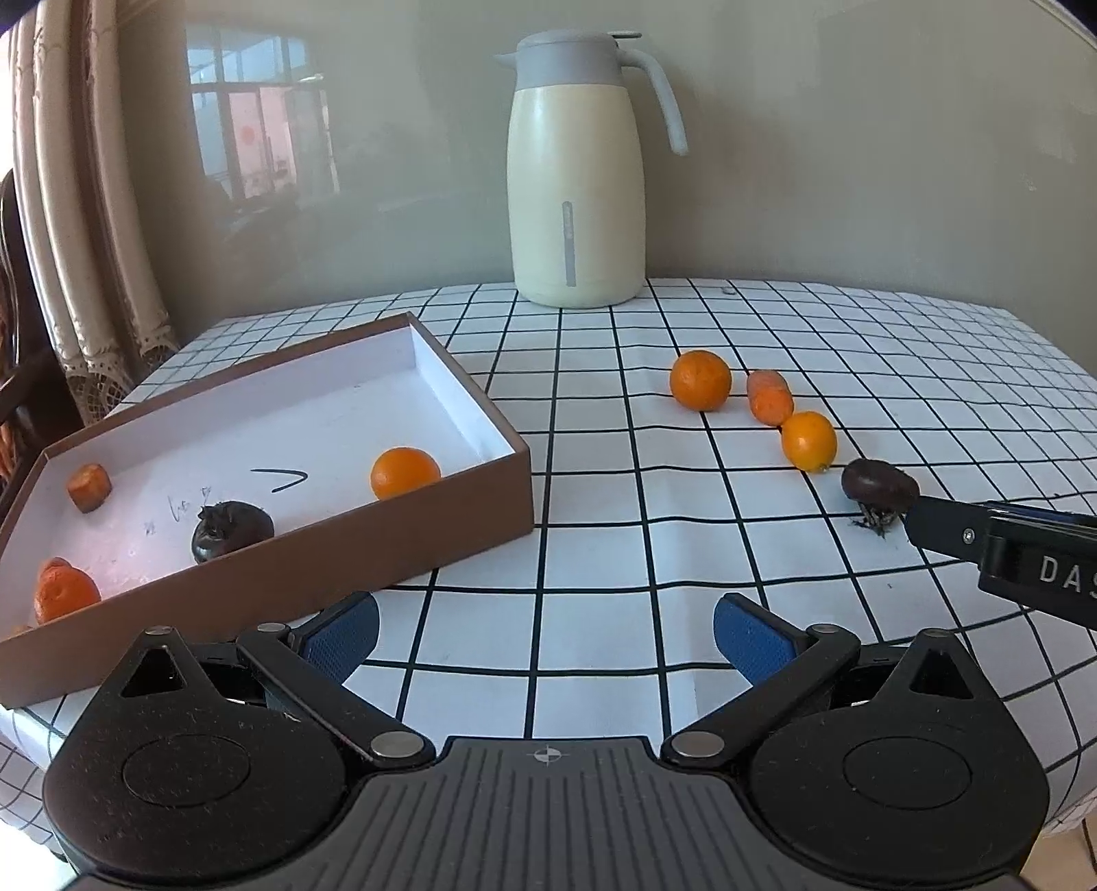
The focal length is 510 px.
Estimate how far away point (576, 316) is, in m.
0.446
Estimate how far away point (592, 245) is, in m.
0.417
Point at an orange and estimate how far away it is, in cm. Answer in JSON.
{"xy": [698, 375], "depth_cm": 29.1}
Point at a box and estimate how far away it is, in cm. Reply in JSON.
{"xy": [314, 410], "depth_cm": 33.4}
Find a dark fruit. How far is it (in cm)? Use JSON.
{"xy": [226, 527], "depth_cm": 20.4}
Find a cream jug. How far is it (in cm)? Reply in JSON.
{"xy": [573, 143], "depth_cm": 36.8}
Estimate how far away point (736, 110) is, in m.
0.423
